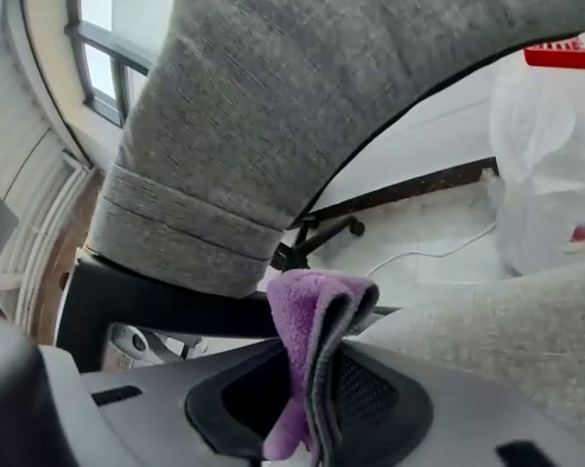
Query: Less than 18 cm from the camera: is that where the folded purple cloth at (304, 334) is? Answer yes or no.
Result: yes
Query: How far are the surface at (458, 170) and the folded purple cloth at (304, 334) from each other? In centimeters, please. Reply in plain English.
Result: As the crow flies, the surface at (458, 170) to the folded purple cloth at (304, 334) is 74.0 cm.
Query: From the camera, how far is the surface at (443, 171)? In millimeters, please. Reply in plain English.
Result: The distance between the lens and the surface at (443, 171) is 503 mm.
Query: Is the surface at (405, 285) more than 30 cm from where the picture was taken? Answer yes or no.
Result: yes
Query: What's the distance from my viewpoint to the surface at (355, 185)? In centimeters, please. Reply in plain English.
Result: Along the camera's viewing axis, the surface at (355, 185) is 75.4 cm out.
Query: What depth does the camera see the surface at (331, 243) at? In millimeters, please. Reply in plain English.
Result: In camera coordinates, the surface at (331, 243) has a depth of 923 mm.
